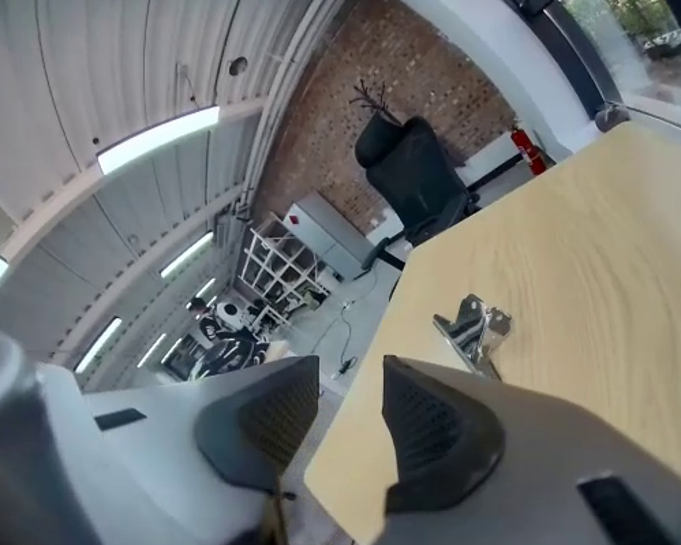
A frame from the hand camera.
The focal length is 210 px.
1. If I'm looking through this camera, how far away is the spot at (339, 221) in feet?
10.7
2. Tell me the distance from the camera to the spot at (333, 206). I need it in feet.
11.0
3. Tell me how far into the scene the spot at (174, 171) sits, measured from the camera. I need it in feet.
7.0
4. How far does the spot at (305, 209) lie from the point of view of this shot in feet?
9.7
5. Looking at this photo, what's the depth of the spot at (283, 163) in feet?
10.4
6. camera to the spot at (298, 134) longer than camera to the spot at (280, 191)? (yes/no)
no
